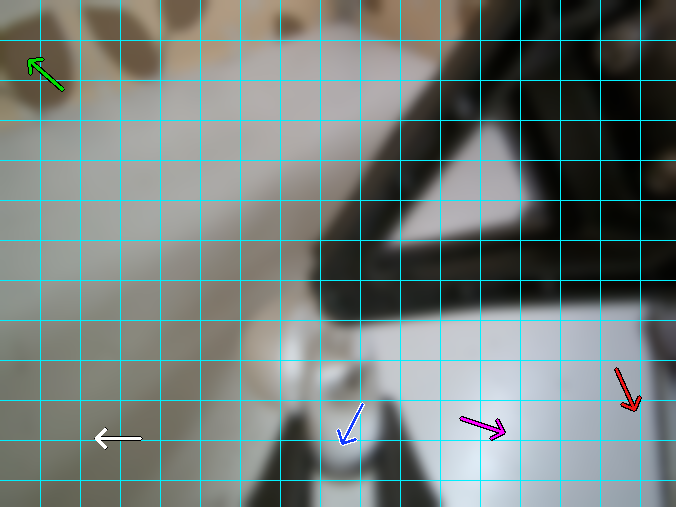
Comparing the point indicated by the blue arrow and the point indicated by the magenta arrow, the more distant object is the point indicated by the magenta arrow.
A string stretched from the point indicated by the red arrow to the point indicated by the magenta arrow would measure 5.3 in.
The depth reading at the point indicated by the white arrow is 7.3 in.
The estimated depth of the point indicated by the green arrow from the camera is 13.7 in.
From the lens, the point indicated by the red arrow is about 9.6 in away.
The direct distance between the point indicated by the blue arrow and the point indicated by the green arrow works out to 20.9 in.
